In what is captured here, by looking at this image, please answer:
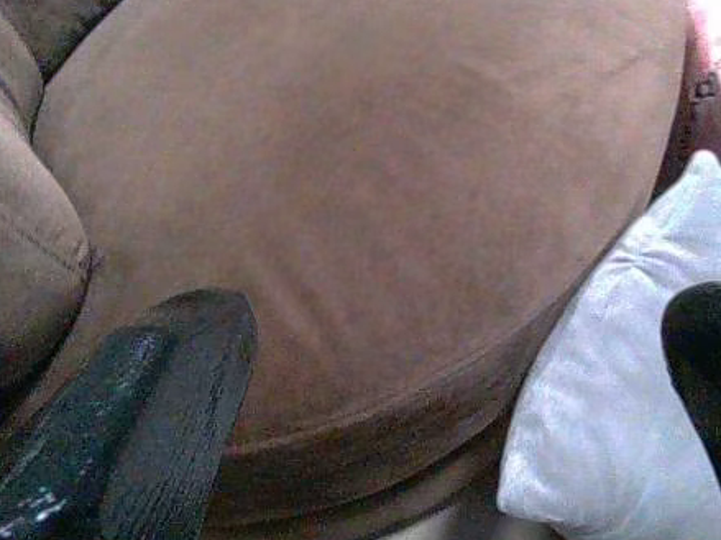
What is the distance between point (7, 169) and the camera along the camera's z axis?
38.8 centimetres

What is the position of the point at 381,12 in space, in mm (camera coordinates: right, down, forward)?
(17, -205, 530)

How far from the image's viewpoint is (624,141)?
472mm

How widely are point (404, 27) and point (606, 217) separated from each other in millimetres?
211

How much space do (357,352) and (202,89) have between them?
0.257 m

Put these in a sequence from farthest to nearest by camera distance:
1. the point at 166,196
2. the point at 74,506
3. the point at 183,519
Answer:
the point at 166,196 > the point at 183,519 > the point at 74,506

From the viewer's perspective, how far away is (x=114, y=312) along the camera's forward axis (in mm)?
438

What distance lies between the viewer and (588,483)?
37.8cm

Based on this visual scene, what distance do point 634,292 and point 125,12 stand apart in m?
0.528

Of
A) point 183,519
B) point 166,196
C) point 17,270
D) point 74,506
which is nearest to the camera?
point 74,506

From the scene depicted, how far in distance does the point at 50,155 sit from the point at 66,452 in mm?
550

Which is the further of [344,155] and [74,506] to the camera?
[344,155]

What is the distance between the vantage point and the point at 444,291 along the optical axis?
41.0cm

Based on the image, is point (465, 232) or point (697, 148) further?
point (697, 148)

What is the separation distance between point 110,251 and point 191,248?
0.063 metres

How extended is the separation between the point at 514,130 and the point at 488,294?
0.119 m

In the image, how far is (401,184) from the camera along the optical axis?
434mm

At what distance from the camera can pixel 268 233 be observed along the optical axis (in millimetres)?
435

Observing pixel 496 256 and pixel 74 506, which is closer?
pixel 74 506

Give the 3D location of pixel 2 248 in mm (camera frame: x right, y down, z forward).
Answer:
(-189, -11, 371)

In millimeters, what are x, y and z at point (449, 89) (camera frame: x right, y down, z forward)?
(63, -127, 467)

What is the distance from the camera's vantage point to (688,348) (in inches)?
3.68

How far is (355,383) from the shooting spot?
1.322 feet
